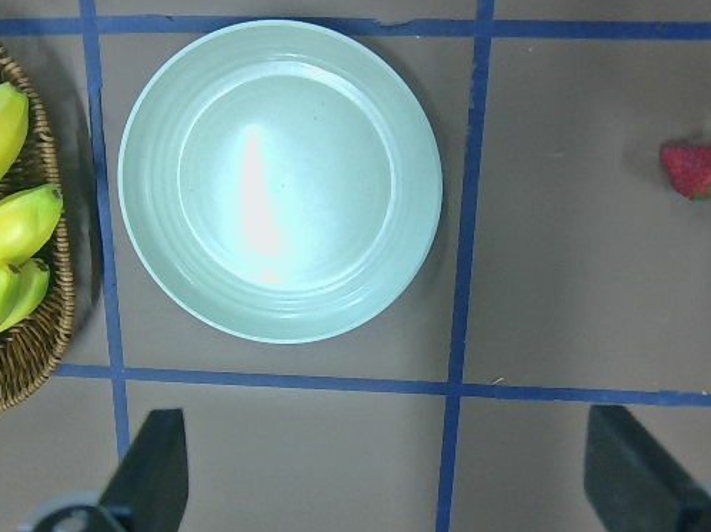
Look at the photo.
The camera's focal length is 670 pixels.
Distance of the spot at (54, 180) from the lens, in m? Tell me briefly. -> The range from the camera to the spot at (54, 180) is 0.393 m.
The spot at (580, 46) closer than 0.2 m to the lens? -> No.
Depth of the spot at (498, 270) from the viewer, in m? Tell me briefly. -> Relative to the camera, the spot at (498, 270) sits at a depth of 0.436 m.
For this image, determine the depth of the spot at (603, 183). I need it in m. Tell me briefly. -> The spot at (603, 183) appears at a camera distance of 0.417 m.
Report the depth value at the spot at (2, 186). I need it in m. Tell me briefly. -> The depth of the spot at (2, 186) is 0.420 m.
